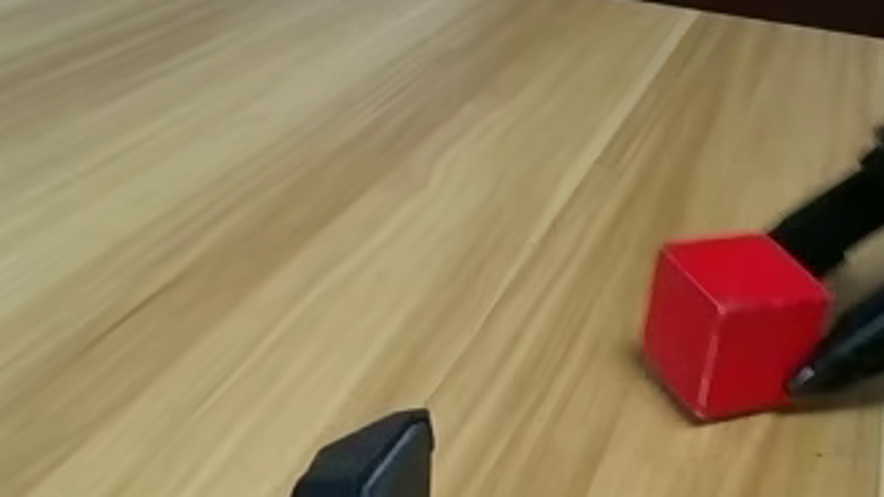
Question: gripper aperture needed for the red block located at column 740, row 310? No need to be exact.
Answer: 0.06m

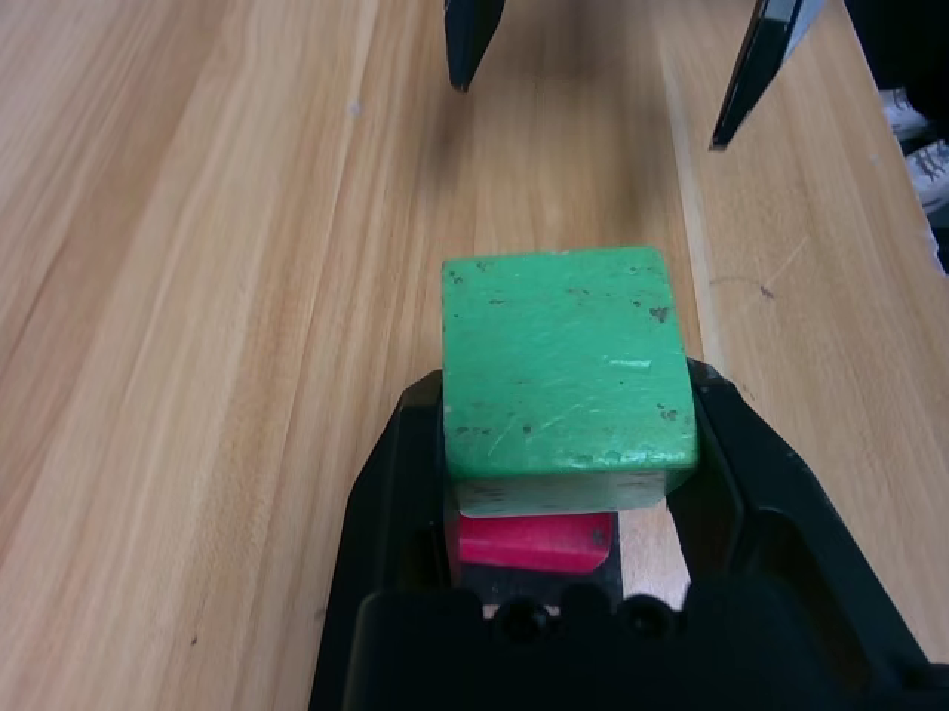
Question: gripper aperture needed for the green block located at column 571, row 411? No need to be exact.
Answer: 0.04m

